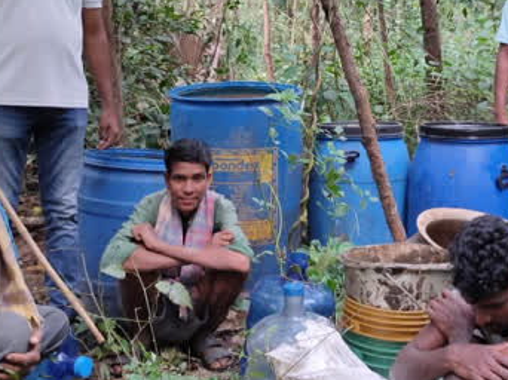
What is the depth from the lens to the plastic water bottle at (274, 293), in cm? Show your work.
Edges: (248, 299), (334, 299)
Actual size across the line of sight ≈ 30.0 cm
Size in the image = 334 - 248 = 86 px
Focal length ≈ 800 px
Depth = focal length × actual size / size in the image = 800 × 30.0 / 86 = 279.1 cm
